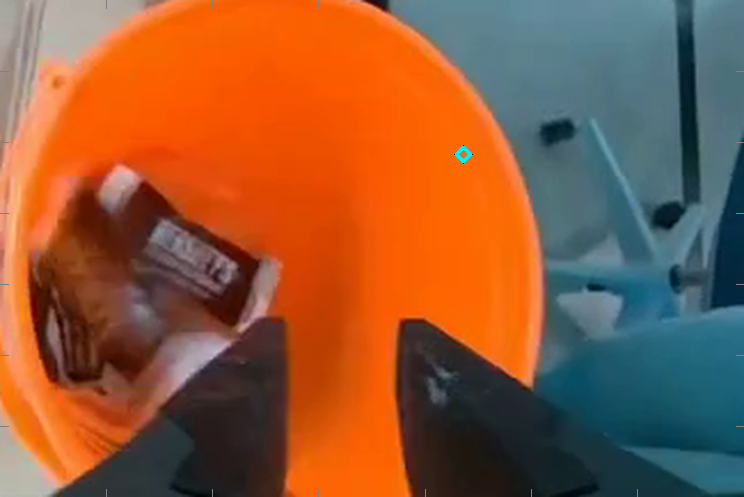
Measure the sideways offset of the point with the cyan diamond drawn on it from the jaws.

0.042 m right

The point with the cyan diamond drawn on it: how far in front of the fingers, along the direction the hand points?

0.114 m

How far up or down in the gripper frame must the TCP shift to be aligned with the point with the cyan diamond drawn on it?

0.002 m up

